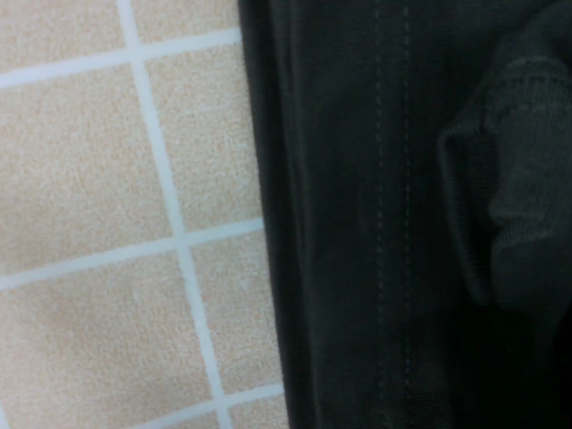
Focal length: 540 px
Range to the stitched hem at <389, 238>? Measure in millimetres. Close to 128 mm.
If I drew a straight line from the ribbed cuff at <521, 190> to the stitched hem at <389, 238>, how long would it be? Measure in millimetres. Straight line: 33 mm.
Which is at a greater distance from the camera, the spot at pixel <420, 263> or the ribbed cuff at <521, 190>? That's the spot at pixel <420, 263>.
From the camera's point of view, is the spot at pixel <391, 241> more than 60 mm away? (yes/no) Yes
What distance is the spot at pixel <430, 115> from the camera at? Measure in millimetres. Depth: 123 mm.
